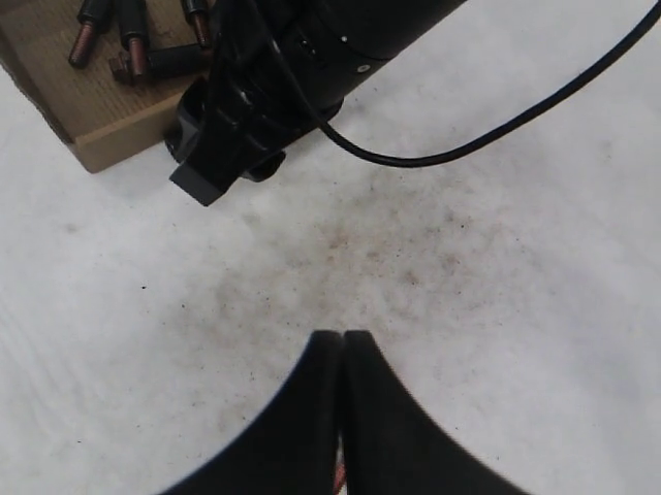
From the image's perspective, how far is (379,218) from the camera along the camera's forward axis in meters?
0.357

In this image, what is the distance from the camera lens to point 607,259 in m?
0.390

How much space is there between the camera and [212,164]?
9.05 inches

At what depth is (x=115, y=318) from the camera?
0.297 m

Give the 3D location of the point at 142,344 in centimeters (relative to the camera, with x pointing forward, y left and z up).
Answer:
(29.6, 10.9, -6.9)

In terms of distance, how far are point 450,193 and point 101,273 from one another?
0.241 m

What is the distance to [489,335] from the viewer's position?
349mm

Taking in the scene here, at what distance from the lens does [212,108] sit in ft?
0.723

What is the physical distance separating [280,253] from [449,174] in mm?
143

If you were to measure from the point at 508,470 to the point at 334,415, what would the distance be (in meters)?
0.289

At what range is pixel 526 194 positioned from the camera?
39.1 cm

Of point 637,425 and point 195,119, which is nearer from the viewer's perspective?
point 195,119

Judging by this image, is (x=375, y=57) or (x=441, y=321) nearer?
(x=375, y=57)

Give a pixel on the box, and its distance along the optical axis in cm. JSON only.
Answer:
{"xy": [93, 103], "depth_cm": 33.2}

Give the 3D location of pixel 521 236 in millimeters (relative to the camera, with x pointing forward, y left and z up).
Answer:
(378, -140, -8)

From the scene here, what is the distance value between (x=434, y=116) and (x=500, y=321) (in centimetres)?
16.0

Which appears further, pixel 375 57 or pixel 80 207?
pixel 80 207

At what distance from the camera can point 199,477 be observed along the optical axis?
6.3 cm
